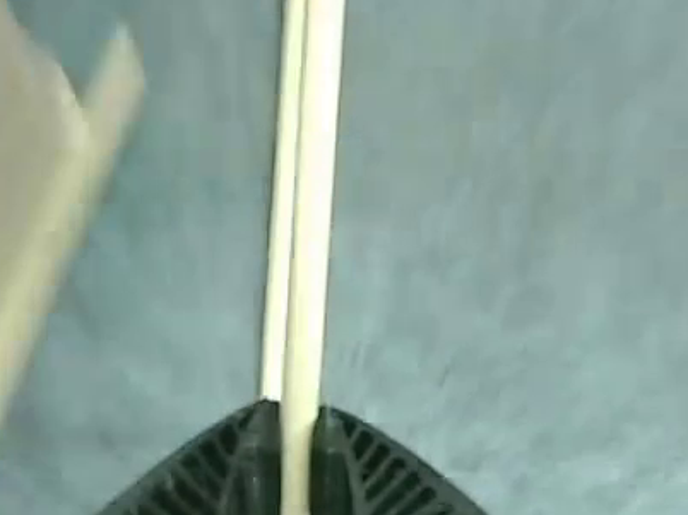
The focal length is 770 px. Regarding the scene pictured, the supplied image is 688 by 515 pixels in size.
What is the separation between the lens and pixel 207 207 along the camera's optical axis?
21.3 cm

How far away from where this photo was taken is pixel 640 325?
0.220 m

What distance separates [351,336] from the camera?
0.211 meters

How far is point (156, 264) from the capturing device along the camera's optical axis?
210 millimetres

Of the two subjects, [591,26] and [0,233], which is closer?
[0,233]

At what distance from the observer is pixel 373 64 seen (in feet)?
0.736

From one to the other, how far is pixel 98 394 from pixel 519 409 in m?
0.114

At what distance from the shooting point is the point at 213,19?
0.725ft

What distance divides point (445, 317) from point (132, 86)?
4.24 inches

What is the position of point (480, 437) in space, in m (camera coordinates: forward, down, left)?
(0.210, 0.049, -0.037)

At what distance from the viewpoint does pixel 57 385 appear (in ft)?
0.663

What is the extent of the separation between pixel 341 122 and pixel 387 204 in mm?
27

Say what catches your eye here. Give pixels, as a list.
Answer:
- held stick (322, 132)

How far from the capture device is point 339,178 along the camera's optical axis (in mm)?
220

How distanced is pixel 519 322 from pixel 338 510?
11.7 cm

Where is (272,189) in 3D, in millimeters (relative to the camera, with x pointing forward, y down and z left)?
(217, -19, 20)
